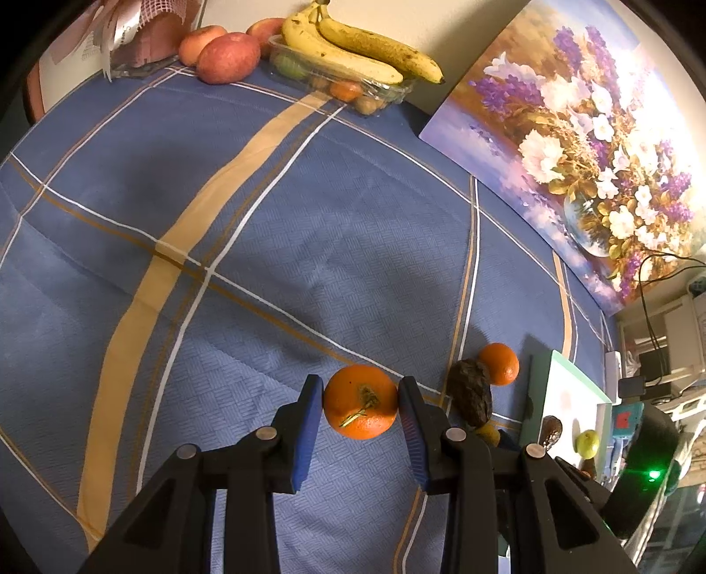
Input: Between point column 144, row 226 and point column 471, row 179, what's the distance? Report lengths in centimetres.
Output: 36.5
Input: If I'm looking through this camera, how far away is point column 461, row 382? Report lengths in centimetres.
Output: 18.8
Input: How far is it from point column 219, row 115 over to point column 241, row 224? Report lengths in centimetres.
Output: 14.1
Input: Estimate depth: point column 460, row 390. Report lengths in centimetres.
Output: 18.8
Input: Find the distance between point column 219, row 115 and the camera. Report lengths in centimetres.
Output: 18.8
